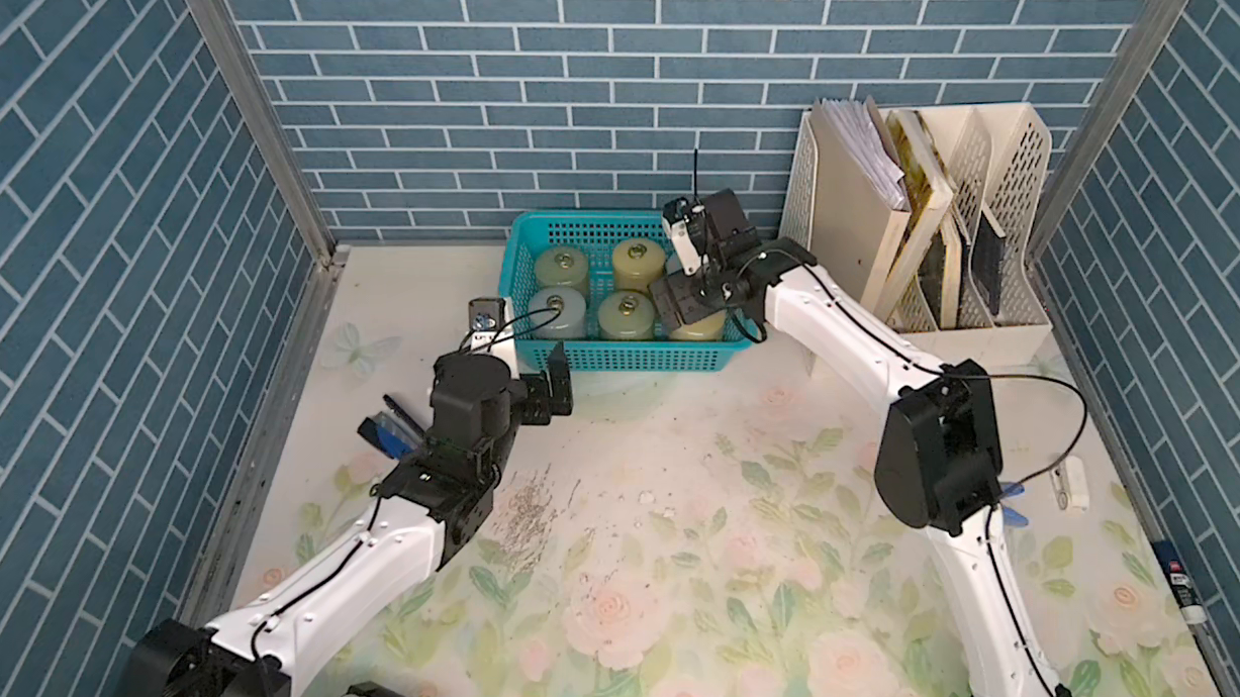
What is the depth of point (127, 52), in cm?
80.6
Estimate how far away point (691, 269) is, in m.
0.916
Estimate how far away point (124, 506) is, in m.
0.800
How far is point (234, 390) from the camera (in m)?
1.016
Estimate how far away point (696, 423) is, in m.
1.024
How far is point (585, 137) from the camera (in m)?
1.115
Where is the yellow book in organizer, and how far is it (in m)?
(919, 192), 0.944 m
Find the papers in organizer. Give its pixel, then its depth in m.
(857, 126), 0.963 m
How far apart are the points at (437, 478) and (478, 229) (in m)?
0.679
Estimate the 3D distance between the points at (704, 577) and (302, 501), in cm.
51.9
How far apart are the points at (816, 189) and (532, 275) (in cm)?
42.2
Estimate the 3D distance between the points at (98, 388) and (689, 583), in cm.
66.9
